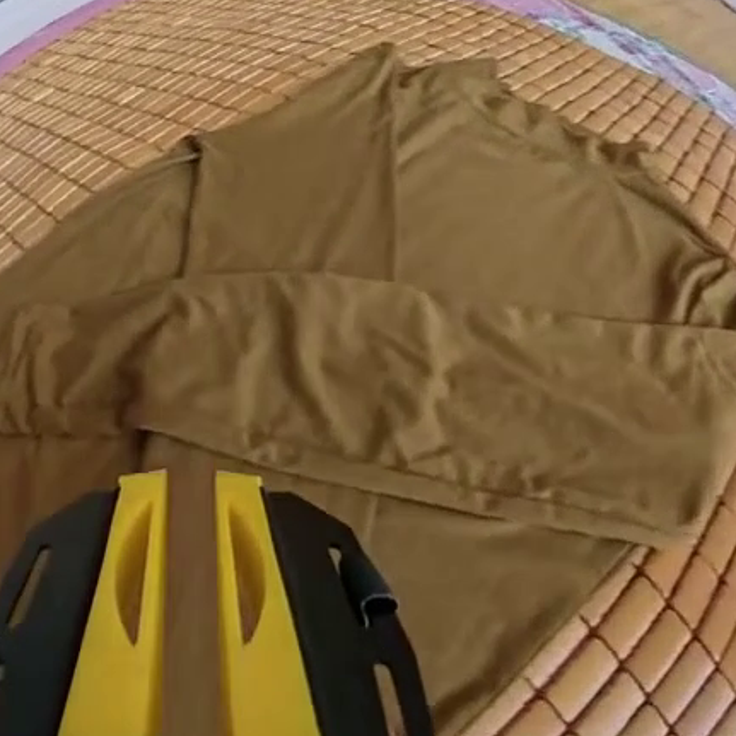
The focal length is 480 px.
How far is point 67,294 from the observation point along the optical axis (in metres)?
0.332

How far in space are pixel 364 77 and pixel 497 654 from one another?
530 millimetres

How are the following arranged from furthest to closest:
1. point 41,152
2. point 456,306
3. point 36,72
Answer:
point 36,72
point 41,152
point 456,306

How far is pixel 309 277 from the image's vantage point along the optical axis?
0.335 meters

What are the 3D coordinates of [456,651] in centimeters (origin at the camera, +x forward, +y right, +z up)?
(21.6, 5.3, -13.4)

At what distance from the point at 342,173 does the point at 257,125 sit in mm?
119

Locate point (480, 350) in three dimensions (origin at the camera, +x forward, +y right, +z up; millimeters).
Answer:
(310, 71, 12)

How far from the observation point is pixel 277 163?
0.409 m

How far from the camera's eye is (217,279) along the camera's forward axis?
1.099 feet

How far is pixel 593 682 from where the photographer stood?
21.0cm

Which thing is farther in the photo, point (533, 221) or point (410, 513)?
point (533, 221)

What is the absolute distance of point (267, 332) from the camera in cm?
30.9

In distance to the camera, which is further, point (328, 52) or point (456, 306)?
point (328, 52)

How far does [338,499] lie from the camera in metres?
0.253

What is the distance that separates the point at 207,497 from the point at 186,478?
17 mm

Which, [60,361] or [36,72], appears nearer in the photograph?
[60,361]

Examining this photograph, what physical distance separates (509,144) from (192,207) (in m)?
0.288

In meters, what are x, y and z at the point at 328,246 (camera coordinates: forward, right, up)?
(0.353, -0.025, 0.088)

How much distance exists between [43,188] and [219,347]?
0.320 metres

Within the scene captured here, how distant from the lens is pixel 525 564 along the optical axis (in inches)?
9.51

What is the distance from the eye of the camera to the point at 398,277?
1.111ft

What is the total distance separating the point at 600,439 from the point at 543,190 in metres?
0.217

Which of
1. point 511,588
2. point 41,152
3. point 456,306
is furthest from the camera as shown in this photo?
point 41,152
